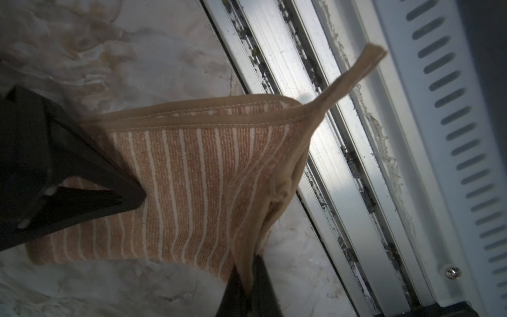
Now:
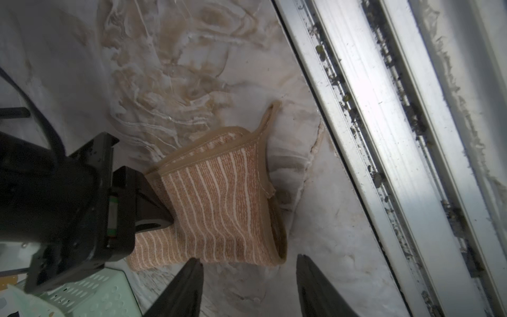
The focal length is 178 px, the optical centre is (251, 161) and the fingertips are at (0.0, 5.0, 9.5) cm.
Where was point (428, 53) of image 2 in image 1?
[313, 4]
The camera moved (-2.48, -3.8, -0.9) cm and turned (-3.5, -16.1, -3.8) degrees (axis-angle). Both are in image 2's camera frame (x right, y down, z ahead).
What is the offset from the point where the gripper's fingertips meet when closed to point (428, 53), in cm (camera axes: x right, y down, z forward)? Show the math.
Same point in image 1: (313, 4)
Lens distortion: small
Without the rotation = (313, 4) rotated by (3.5, 16.1, 3.8) degrees = (398, -40)
Parallax in y = -40 - 53 = -93 px
Pixels from centre = -40 - 161 = -201 px
Depth = (focal length · move down - pixels from centre · move ahead) / parallax = (178 · (-3.8) - (-201) · (-0.9)) / (-93) = (-676.4 - 180.9) / (-93) = -857.3 / (-93) = 9.2 cm
Right of the camera ≈ 9.2 cm
Down from the camera ≈ -5.3 cm
From the fingertips = (right, down, depth) - fingertips = (9.2, -5.3, 9.2) - (0.0, 5.0, 9.5) = (9.2, -10.3, -0.3) cm
Would closing now pinch that exact spot? no
